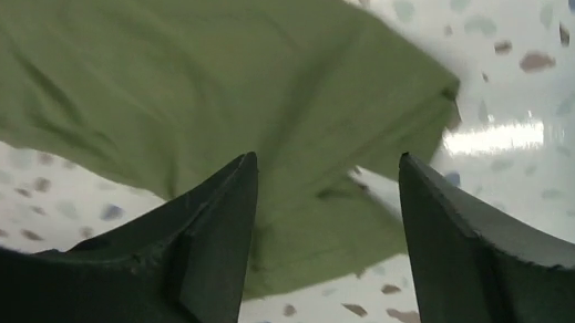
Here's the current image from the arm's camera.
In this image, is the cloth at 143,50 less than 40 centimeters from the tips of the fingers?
yes
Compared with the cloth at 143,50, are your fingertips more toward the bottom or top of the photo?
bottom
